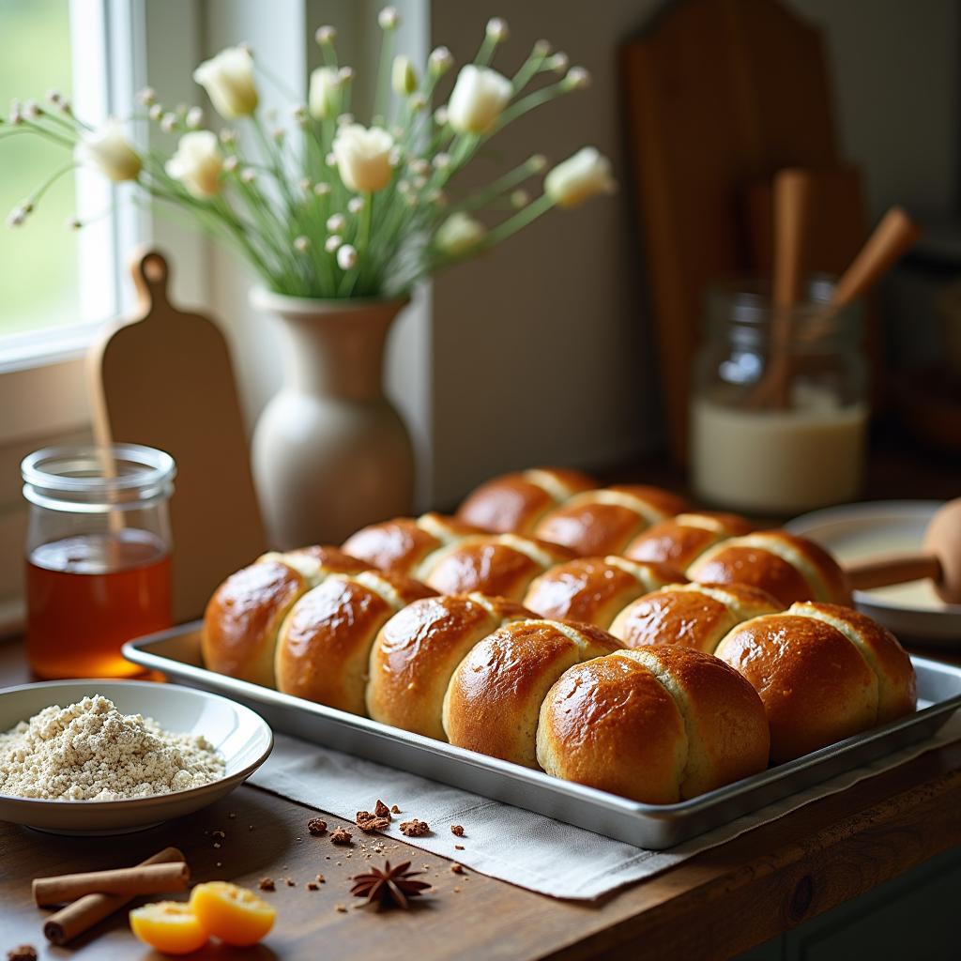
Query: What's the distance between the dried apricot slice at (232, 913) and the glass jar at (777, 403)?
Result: 35.1in
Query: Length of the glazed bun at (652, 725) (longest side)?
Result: 4.4in
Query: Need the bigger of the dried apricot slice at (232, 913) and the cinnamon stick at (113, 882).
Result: The cinnamon stick
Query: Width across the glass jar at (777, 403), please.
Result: 5.4in
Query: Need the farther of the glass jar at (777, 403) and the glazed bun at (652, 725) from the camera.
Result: The glass jar
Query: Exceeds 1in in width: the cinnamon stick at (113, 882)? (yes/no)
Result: No
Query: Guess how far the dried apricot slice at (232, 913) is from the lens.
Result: 42.0in
